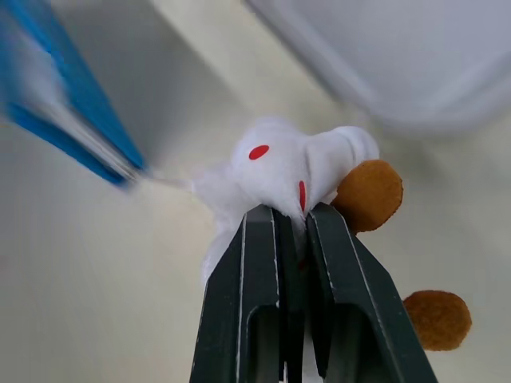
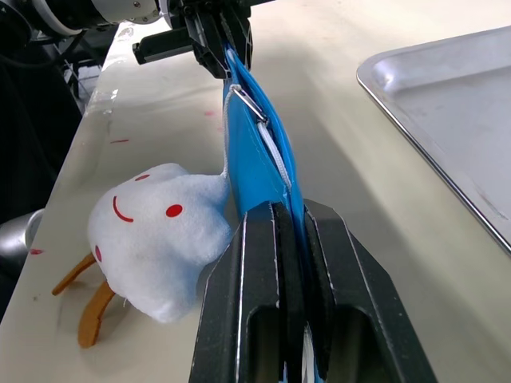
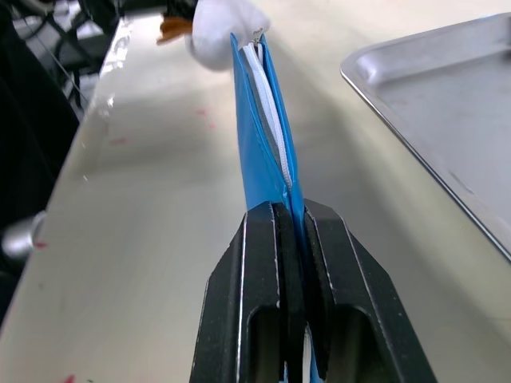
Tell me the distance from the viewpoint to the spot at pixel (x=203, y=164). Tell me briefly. About 23.1 centimetres.
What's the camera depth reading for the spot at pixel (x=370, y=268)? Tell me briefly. I'd estimate 6.4 centimetres.
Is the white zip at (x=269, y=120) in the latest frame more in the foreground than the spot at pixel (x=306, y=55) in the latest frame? yep
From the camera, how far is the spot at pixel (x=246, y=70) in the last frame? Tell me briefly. It's about 14.3 centimetres away.
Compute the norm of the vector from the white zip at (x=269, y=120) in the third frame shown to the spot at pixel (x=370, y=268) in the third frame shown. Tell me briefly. Around 6.7 centimetres, point to point.
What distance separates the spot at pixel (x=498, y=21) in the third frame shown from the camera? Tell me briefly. Somewhere near 27.7 centimetres.
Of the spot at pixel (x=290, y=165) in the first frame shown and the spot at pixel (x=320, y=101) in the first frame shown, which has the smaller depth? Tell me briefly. The spot at pixel (x=290, y=165) in the first frame shown, it seems.
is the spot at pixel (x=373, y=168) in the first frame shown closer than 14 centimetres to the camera yep
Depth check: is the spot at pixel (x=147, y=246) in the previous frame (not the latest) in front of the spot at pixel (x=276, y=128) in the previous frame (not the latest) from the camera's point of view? nope
